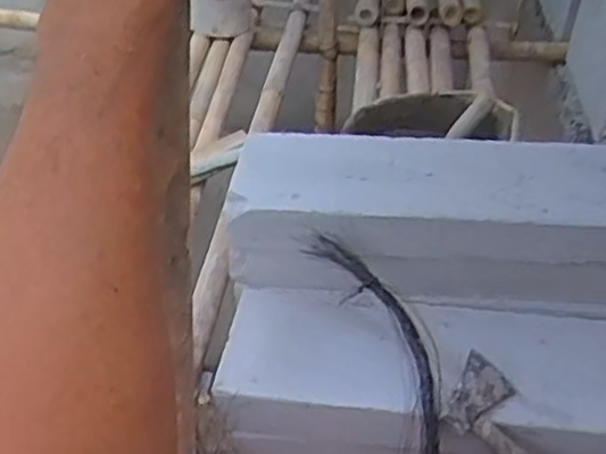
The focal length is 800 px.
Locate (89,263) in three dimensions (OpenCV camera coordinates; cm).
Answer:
(-7.6, 1.3, 28.8)

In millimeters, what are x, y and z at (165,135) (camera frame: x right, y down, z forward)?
(-77, -51, 452)

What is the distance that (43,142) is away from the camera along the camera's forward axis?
0.983ft

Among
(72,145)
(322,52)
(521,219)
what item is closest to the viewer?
(72,145)

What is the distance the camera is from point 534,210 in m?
1.10

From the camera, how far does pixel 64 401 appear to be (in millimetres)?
265

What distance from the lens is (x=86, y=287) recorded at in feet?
0.93

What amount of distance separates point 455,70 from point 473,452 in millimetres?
1844

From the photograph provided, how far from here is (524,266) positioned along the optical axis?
1129 mm

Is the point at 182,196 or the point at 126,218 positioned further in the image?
the point at 182,196

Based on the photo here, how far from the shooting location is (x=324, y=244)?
1.11m

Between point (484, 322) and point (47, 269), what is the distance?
93.9 centimetres

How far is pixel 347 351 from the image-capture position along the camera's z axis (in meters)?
1.09

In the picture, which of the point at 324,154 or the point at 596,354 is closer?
the point at 596,354

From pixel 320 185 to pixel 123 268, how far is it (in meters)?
0.86

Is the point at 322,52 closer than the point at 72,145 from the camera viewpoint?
No

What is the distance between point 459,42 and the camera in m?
2.70

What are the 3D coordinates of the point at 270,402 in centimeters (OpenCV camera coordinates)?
(-4.3, 22.8, 103.9)

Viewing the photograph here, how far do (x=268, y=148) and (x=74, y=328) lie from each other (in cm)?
96.1

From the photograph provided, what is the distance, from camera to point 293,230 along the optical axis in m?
1.10

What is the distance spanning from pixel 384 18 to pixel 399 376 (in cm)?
184.7

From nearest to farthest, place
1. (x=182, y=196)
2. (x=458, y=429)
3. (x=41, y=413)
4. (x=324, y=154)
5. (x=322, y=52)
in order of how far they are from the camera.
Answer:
(x=41, y=413)
(x=182, y=196)
(x=458, y=429)
(x=324, y=154)
(x=322, y=52)

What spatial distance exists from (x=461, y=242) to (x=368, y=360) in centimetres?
21.3
